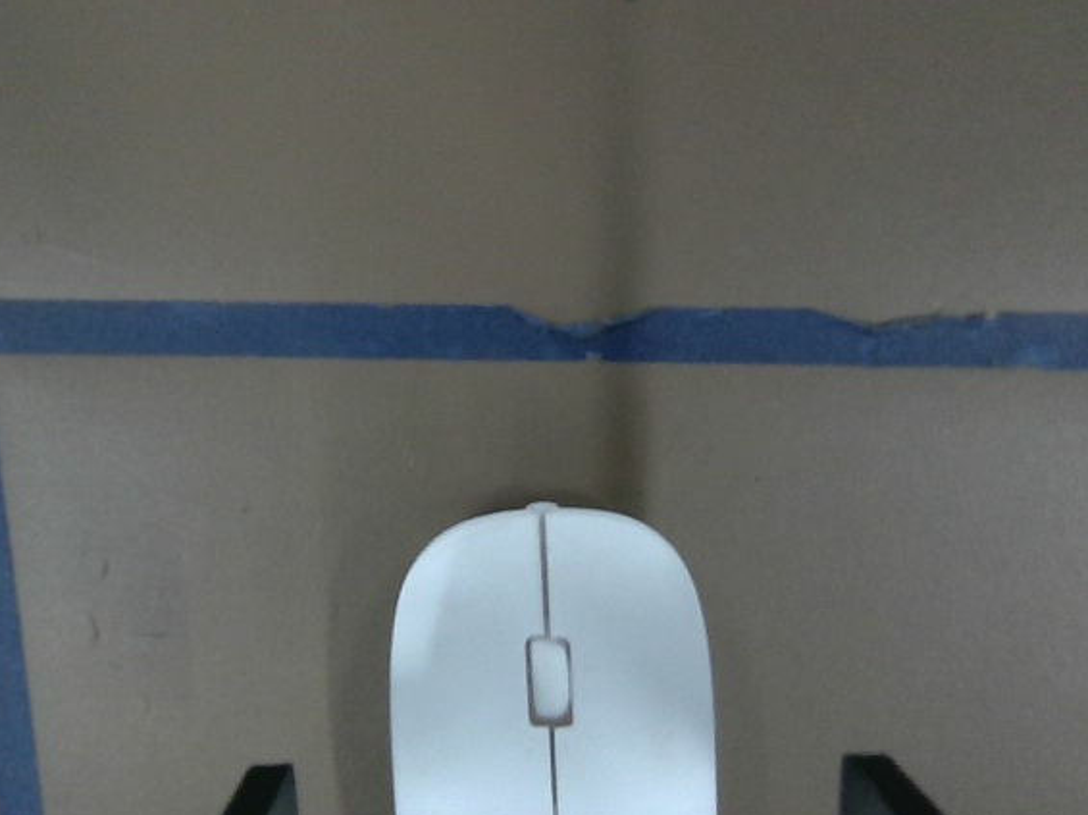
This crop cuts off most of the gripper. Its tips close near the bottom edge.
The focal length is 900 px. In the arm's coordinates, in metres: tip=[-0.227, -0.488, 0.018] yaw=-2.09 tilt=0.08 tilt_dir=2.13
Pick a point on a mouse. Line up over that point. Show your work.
Mouse: at (551, 717)
Spot straight below the gripper: (562, 779)
Error right in the image: about -0.002 m
Error up in the image: about 0.013 m
Image right, in the arm's axes = (cos(yaw), sin(yaw)) = (cos(-2.09), sin(-2.09)) = (-0.496, -0.868)
Image up, in the arm's axes = (-sin(yaw), cos(yaw)) = (0.868, -0.496)
Move = error right * image right + error up * image up = -0.002 * (-0.496, -0.868) + 0.013 * (0.868, -0.496) = (0.012, -0.005) m
Target = tip + move = (-0.227, -0.488) + (0.012, -0.005) = (-0.215, -0.493) m
Distance to move = sqrt(0.012^2 + (-0.005)^2) = 0.013 m
Lined up already (within 0.02 m)? 0.013 < 0.02, so yes
